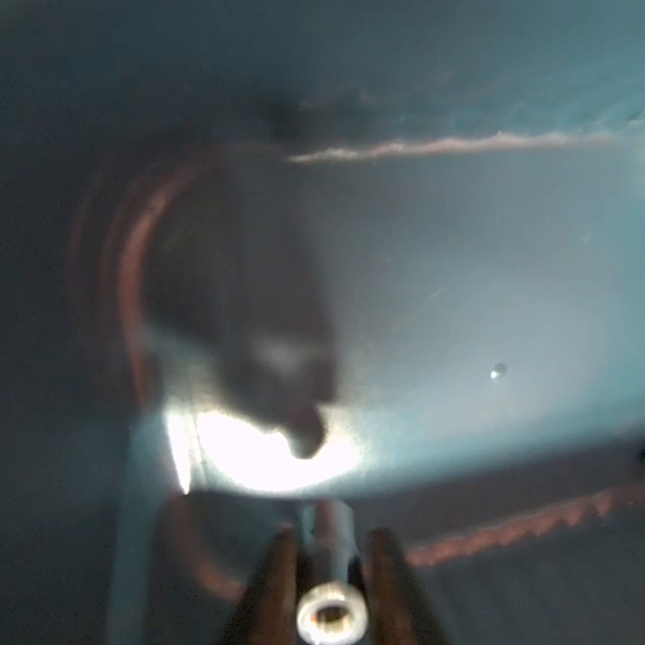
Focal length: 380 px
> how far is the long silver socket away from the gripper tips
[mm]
12
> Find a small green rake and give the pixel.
not in this picture
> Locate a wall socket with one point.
wall socket not visible
